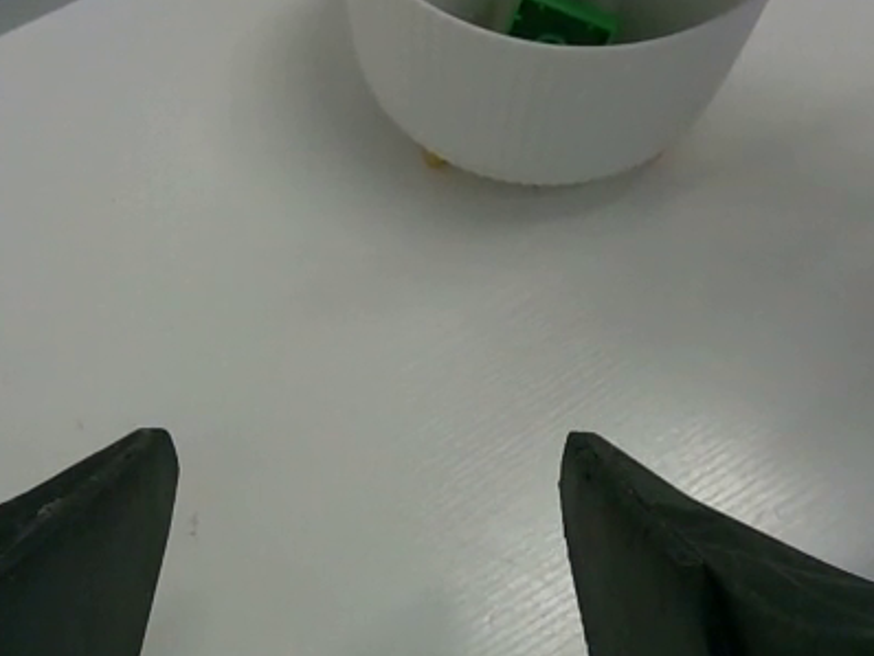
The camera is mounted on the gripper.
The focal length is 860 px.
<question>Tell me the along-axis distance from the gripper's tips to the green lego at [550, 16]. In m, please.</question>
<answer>0.164 meters</answer>
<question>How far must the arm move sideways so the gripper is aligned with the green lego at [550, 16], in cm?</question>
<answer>5.3 centimeters to the right</answer>
